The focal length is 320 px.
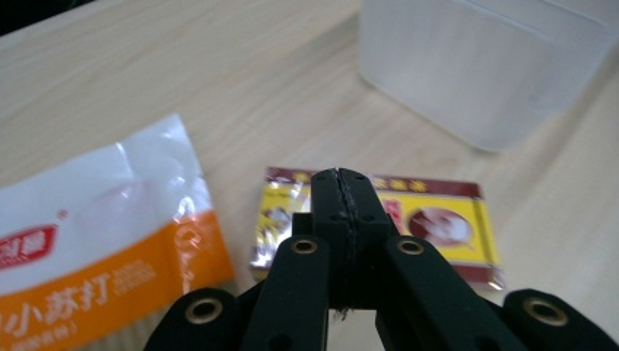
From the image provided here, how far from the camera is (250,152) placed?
218 mm

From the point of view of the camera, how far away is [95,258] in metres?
0.160

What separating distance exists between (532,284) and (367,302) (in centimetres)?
14.2

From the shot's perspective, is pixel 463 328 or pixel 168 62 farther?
pixel 168 62

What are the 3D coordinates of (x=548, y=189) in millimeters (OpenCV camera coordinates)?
(153, 9, 202)

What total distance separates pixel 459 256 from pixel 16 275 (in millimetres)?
217

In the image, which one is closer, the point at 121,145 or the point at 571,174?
the point at 121,145

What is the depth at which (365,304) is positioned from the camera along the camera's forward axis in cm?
8.1

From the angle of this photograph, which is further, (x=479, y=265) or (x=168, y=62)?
(x=168, y=62)

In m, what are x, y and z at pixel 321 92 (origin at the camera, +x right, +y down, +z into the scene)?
(0.009, -0.065, 0.248)

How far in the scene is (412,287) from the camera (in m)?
0.060

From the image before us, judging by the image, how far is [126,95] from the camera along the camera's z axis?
248 mm

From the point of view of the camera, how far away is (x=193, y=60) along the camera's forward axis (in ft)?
0.885

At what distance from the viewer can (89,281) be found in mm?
153

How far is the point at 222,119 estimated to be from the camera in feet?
0.767

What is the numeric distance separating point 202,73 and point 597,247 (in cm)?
29.5

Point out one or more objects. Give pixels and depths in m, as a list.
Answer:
- container [483,66]: 0.168 m
- pouch [94,249]: 0.162 m

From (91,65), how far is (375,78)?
0.784 ft
